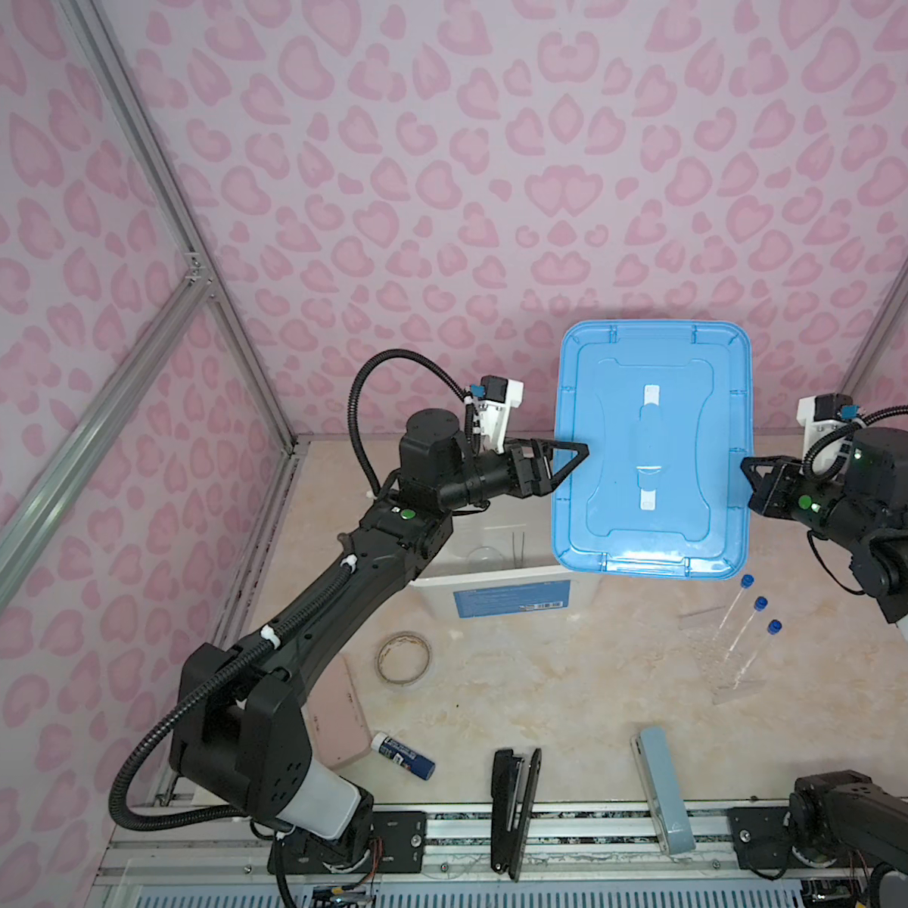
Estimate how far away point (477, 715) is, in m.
0.861
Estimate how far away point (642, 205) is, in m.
0.908
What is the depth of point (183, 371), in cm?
93.0
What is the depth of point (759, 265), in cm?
97.9
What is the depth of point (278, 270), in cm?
97.6
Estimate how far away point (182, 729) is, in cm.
44.5
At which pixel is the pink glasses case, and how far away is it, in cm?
(336, 712), 83.5 cm
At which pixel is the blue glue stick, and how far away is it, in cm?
(381, 742), 81.1 cm
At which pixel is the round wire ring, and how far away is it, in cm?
(403, 657), 92.1 cm
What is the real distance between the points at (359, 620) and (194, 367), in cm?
66.6
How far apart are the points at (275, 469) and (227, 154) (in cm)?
61.7
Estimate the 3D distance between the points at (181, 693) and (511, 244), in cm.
80.0
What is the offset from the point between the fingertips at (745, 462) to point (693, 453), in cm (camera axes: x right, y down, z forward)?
-6.4, -1.2, 0.8
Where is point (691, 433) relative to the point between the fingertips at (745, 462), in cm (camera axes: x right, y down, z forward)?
-6.5, -3.8, 1.5
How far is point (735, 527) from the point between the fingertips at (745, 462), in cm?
8.3
